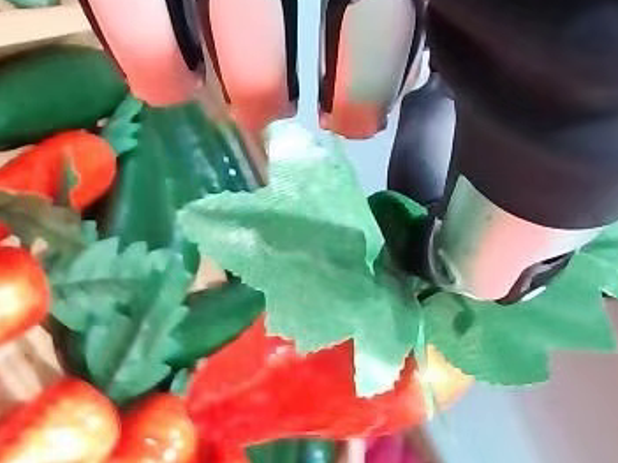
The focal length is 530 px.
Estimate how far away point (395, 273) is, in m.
0.115
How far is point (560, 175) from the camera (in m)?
0.069
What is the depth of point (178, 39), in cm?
9.8
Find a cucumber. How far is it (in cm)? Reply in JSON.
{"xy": [62, 87], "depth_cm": 29.6}
